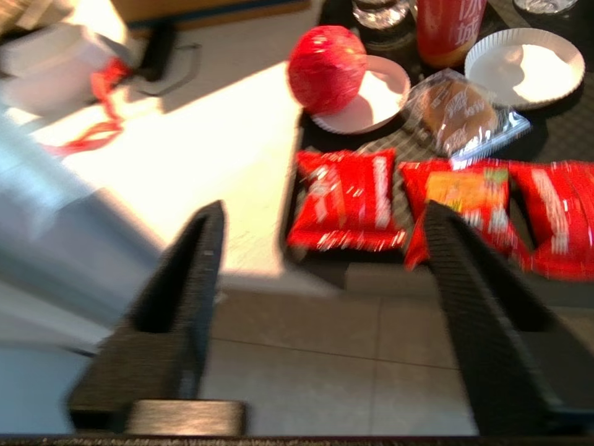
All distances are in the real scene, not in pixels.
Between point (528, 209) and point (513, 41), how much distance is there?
0.678 feet

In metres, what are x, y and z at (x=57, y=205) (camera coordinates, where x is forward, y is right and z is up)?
(0.264, -0.161, 0.011)

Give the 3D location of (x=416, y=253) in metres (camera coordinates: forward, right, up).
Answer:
(0.320, 0.096, -0.024)

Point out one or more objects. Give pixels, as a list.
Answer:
- wrapped bun (458, 114)
- black tray (581, 127)
- red can (447, 25)
- paper plate (523, 58)

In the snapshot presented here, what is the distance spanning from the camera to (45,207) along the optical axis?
0.257m

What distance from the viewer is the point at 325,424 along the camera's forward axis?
3.375ft

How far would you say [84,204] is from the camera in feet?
0.933

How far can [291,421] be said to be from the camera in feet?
3.440

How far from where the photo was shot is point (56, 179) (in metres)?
0.261

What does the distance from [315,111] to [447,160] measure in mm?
141

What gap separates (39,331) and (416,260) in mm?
358

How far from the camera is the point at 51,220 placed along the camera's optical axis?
26.2 centimetres

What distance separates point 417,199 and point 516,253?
0.284 feet

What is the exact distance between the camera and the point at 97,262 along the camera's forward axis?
0.996 feet

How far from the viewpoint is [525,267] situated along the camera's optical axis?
29.3 cm
